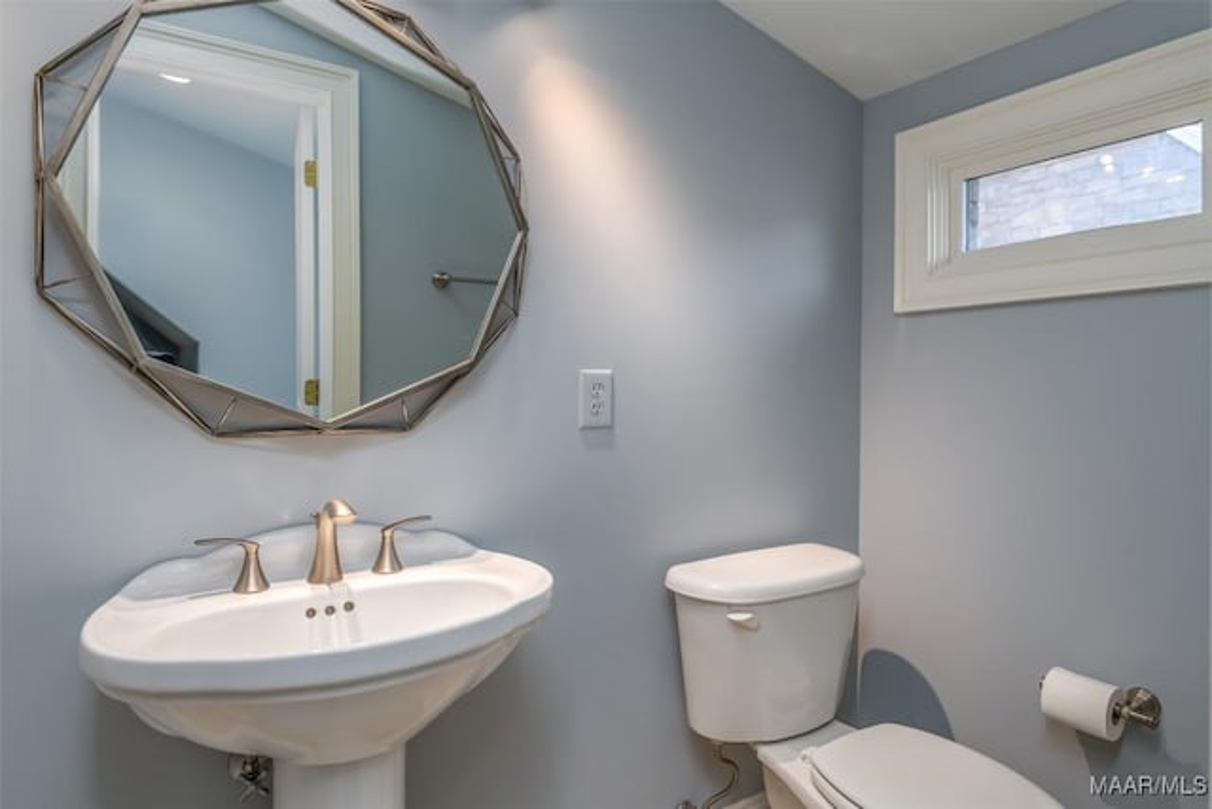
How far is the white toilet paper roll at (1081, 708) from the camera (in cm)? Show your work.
Edge pixels: (1039, 692), (1125, 722)
True span: about 18.4 cm
Apparent span = sqrt((1125 - 1039)^2 + (722 - 692)^2) = 91 px
Focal length: about 670 px
Distance from the camera = focal length * true span / apparent span = 670 * 18.4 / 91 = 135.5 cm
